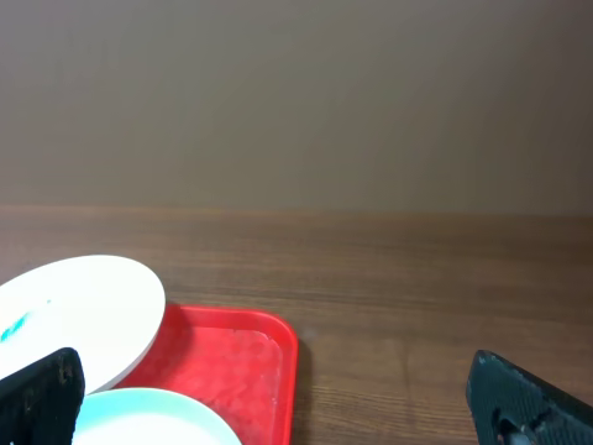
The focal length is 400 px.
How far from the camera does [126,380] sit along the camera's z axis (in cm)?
32.4

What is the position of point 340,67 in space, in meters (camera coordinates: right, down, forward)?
(0.057, -0.204, 0.529)

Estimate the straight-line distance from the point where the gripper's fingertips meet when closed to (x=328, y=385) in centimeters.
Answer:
25.2

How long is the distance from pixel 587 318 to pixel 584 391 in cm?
10.2

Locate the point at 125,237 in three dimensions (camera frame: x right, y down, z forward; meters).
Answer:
(-0.242, 0.022, 0.553)

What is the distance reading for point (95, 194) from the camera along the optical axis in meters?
0.641

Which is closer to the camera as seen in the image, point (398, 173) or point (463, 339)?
point (463, 339)

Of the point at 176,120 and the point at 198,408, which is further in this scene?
the point at 176,120

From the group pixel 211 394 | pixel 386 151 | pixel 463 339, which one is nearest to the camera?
pixel 211 394

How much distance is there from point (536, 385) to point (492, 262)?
17.82 inches

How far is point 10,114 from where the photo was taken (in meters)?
0.588

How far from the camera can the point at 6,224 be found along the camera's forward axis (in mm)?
594

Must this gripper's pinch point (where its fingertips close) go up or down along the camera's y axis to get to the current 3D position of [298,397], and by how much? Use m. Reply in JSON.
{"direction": "down", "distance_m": 0.102}

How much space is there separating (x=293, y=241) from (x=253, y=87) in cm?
21.9

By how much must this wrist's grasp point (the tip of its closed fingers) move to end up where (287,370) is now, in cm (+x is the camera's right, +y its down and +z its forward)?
(-0.3, 8.5, 22.9)

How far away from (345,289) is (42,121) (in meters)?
0.519

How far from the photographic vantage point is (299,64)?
1.742 ft

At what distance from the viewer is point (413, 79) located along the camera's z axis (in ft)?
1.741

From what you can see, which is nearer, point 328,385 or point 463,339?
point 328,385

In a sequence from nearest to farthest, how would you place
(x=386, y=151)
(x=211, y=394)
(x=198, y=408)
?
(x=198, y=408)
(x=211, y=394)
(x=386, y=151)

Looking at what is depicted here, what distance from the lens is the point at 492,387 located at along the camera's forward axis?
0.087m

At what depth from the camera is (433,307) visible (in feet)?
1.357

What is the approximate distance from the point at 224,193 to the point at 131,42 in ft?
0.809

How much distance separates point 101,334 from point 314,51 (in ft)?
1.370

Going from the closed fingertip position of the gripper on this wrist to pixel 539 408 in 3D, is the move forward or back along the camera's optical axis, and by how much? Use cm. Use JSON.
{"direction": "back", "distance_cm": 2.2}

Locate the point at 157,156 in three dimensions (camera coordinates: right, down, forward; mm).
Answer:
(-213, -101, 603)

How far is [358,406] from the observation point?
1.009 ft
